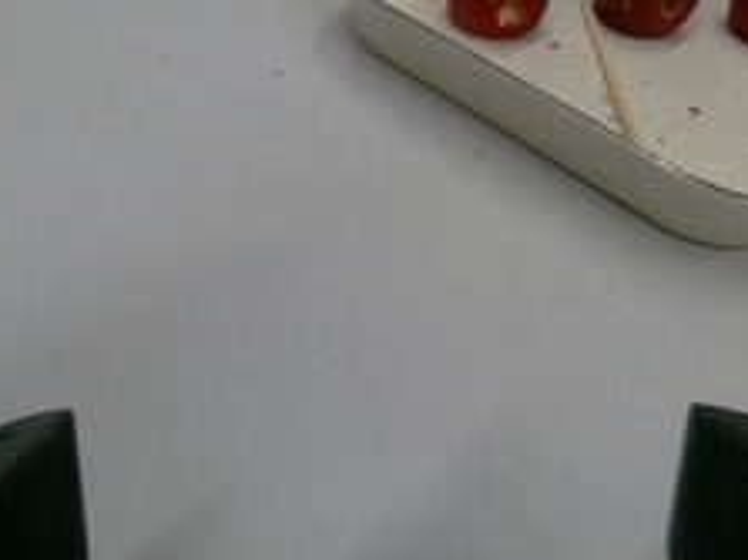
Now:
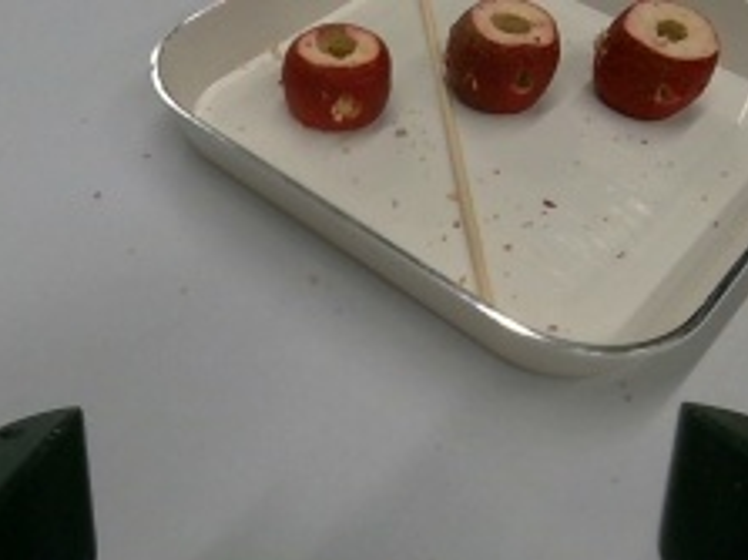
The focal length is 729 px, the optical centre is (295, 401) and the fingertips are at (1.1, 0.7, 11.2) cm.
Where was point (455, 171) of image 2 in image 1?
[607, 78]
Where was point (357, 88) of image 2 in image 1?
out of view
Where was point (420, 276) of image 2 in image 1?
[584, 130]
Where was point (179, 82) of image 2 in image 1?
out of view
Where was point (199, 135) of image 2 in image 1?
[372, 15]
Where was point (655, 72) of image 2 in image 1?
out of view
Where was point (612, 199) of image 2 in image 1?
out of view
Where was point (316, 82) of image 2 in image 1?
out of view
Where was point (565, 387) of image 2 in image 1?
[721, 257]
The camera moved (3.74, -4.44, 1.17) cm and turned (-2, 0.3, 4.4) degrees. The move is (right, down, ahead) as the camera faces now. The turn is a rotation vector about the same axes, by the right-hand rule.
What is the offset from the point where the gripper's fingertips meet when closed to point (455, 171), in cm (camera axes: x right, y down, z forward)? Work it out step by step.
In image 1: (607, 78)
Lens distortion: small
Corrected for the turn = (607, 78) rotated by (2, -0.3, -4.4) degrees = (581, 24)
Disparity in y = 24 - 171 = -147 px
Pixels from centre = 24 - 401 = -377 px
Depth = (focal length * move down - pixels from centre * move ahead) / disparity = (729 * (-4.44) - (-377) * 1.17) / (-147) = (-3236.76 - (-441.09)) / (-147) = -2795.67 / (-147) = 19.0 cm
Right of the camera = (x - centre x) * depth / focal length = (455 - 295) * 19.0 / 729 = 4.2 cm
Down from the camera = (y - centre y) * depth / focal length = (171 - 401) * 19.0 / 729 = -6.0 cm
Offset = (right, down, depth) - fingertips = (4.2, -6.0, 19.0) - (1.1, 0.7, 11.2) = (3.1, -6.7, 7.8) cm
Would closing now pinch that exact spot? no
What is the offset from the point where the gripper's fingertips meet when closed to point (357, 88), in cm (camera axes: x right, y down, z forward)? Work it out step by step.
In image 1: out of view, so can't triangulate
Estimated depth ~ 18.4 cm
Right of the camera = (x - centre x) * depth / focal length = (357 - 295) * 18.4 / 729 = 1.6 cm
Down from the camera = (y - centre y) * depth / focal length = (88 - 401) * 18.4 / 729 = -7.9 cm
Offset = (right, down, depth) - fingertips = (1.6, -7.9, 18.4) - (1.1, 0.7, 11.2) = (0.5, -8.6, 7.2) cm
Would closing now pinch that exact spot? no
